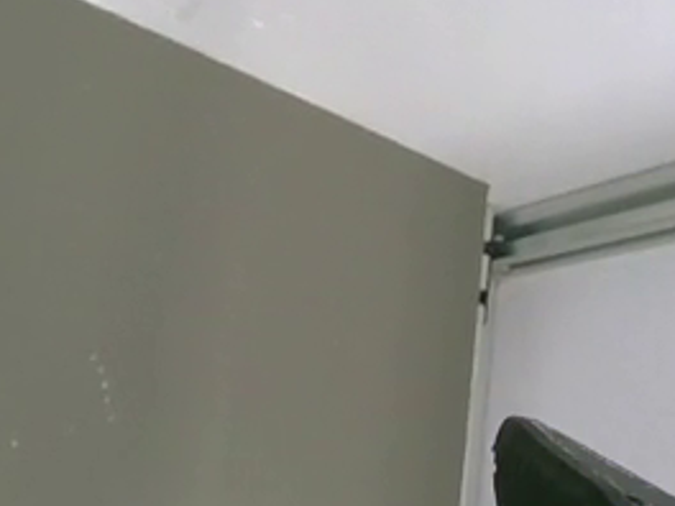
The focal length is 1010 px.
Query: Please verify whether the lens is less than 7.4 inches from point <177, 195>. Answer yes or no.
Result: No
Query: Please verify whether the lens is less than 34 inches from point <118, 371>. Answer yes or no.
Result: Yes
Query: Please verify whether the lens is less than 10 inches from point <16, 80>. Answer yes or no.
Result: No
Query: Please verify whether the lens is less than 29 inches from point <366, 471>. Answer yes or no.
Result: Yes
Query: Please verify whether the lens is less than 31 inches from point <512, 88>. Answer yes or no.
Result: Yes
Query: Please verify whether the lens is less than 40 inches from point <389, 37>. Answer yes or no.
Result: Yes
